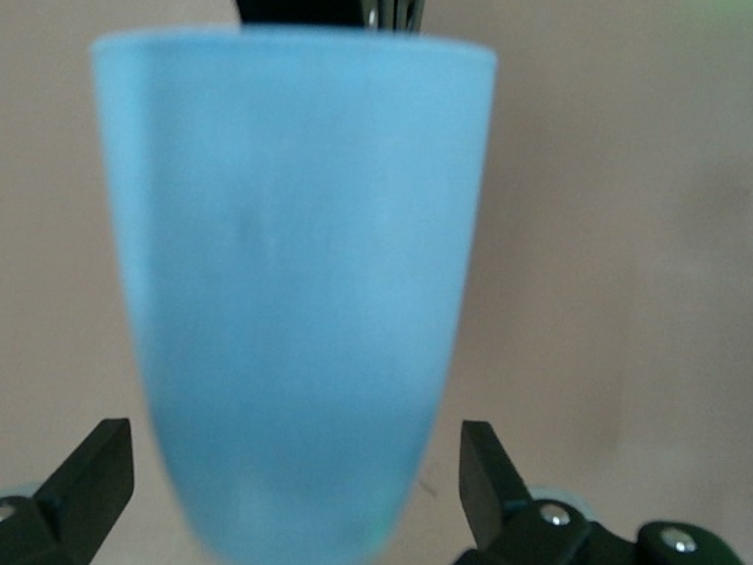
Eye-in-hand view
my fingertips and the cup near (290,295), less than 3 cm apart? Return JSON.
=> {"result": false}
